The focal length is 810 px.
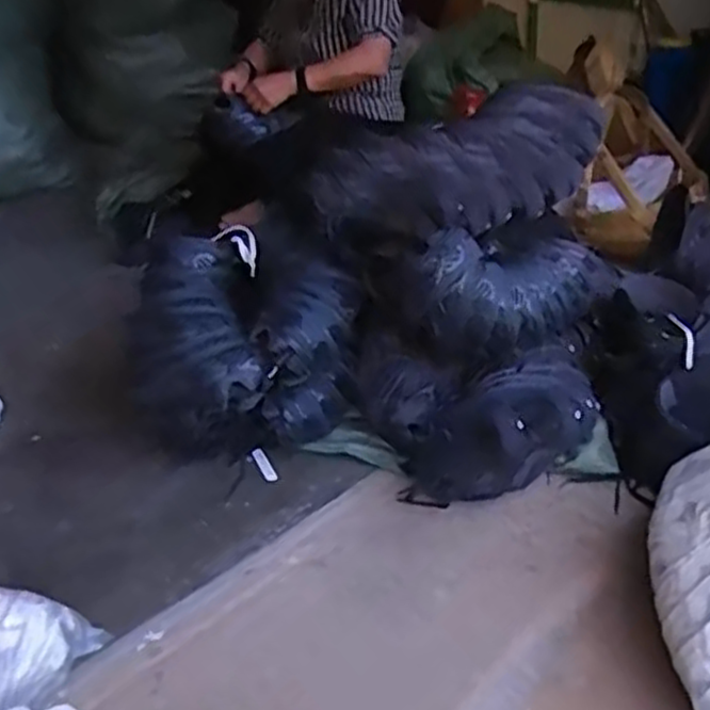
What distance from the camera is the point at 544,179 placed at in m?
1.21

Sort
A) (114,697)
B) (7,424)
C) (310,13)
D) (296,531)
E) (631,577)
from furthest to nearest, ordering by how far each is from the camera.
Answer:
(310,13), (7,424), (296,531), (631,577), (114,697)

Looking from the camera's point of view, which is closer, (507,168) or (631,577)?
(631,577)

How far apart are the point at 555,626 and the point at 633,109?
1.39m

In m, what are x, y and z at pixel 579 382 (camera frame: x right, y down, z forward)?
(0.358, 0.043, 1.285)

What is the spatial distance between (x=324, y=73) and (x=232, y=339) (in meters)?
0.96

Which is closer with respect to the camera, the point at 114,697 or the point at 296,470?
the point at 114,697

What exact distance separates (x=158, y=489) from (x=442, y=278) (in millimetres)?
534

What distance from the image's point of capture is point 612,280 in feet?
4.52

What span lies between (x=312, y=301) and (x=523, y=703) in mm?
614

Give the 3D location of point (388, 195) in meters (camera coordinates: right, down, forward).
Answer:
(0.048, -0.229, 1.163)

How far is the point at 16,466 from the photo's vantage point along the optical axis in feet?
4.53

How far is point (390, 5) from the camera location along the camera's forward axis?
1792 mm

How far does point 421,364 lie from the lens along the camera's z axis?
1191mm

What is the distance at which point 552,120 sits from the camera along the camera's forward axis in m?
1.21

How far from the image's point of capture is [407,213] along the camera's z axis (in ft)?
3.84

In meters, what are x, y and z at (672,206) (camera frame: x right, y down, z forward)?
(0.670, -0.314, 1.705)

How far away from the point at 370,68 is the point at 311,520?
1.22 metres

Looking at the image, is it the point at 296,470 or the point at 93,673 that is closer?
the point at 93,673

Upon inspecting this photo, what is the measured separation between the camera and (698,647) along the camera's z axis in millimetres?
835

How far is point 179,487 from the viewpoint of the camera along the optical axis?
4.030ft

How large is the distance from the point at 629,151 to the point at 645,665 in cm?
138.7

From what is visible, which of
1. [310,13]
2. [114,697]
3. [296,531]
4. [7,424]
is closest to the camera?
[114,697]
